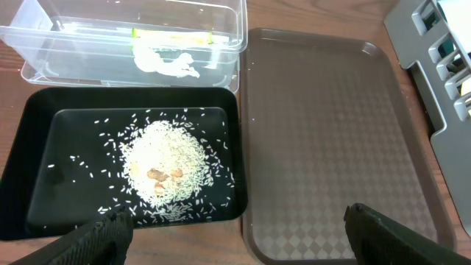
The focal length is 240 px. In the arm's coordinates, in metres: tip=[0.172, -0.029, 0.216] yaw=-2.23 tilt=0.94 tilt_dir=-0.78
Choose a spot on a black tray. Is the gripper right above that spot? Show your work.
Black tray: pixel (53, 197)
Going straight down, the gripper lands at: (206, 243)
Gap right in the picture ≈ -0.191 m
Gap up in the picture ≈ 0.048 m
Picture right, in the arm's axes = (cos(yaw), sin(yaw)) = (cos(-2.23), sin(-2.23)) = (-0.612, -0.790)
Picture up, in the arm's axes = (-sin(yaw), cos(yaw)) = (0.790, -0.612)
Move = gap right * picture right + gap up * picture up = -0.191 * (-0.612, -0.790) + 0.048 * (0.790, -0.612) = (0.155, 0.122) m
New position = tip + move = (0.172, -0.029) + (0.155, 0.122) = (0.327, 0.093) m
Distance to move = sqrt(0.155^2 + 0.122^2) = 0.197 m
Lined up (within 0.02 m)? 0.197 >= 0.02, so no
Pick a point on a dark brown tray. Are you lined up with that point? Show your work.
Dark brown tray: pixel (334, 154)
Going straight down, the gripper lands at: (206, 243)
Gap right in the picture ≈ 0.190 m
Gap up in the picture ≈ 0.130 m
Picture right, in the arm's axes = (cos(yaw), sin(yaw)) = (cos(-2.23), sin(-2.23)) = (-0.612, -0.790)
Picture up, in the arm's axes = (-sin(yaw), cos(yaw)) = (0.790, -0.612)
Move = gap right * picture right + gap up * picture up = 0.190 * (-0.612, -0.790) + 0.130 * (0.790, -0.612) = (-0.014, -0.230) m
New position = tip + move = (0.172, -0.029) + (-0.014, -0.230) = (0.158, -0.259) m
Distance to move = sqrt((-0.014)^2 + (-0.230)^2) = 0.230 m
Lined up (within 0.02 m)? 0.230 >= 0.02, so no
